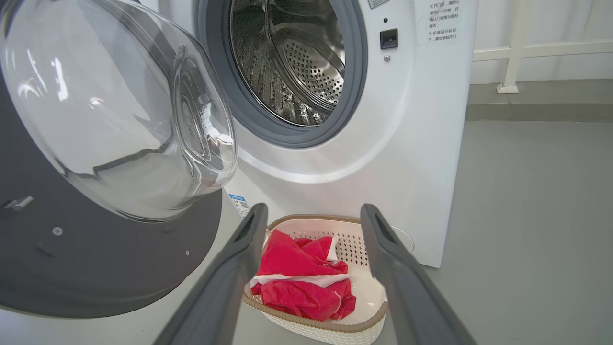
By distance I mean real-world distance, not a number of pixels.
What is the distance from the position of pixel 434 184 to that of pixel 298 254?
0.279 m

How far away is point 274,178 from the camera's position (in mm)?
573

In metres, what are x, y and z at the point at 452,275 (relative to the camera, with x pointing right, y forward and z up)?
(0.322, 0.506, -0.180)

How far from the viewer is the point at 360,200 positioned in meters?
0.484

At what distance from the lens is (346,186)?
0.477 metres

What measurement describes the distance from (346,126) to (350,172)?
3.43 inches

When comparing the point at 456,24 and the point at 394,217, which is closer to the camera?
the point at 456,24

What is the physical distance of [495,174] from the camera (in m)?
0.720

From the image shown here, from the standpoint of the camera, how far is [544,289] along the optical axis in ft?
1.419

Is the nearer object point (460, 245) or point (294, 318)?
point (294, 318)

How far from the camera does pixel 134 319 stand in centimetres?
61.0

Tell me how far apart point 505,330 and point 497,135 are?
768 millimetres

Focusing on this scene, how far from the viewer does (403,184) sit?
41.1 cm

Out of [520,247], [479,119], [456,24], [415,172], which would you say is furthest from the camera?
[479,119]

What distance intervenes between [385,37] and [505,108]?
94.0 cm

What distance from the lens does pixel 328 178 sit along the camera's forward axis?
493mm

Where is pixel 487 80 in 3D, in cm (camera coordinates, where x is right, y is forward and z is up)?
(81.9, 102.1, 50.3)

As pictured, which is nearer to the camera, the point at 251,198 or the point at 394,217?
the point at 394,217

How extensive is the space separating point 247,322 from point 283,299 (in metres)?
0.197

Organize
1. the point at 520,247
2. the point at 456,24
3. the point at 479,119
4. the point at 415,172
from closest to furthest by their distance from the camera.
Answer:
the point at 456,24, the point at 415,172, the point at 520,247, the point at 479,119

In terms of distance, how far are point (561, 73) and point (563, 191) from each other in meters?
0.704

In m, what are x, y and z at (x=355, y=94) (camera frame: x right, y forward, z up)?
(0.079, 0.366, 0.153)

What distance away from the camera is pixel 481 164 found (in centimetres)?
77.5
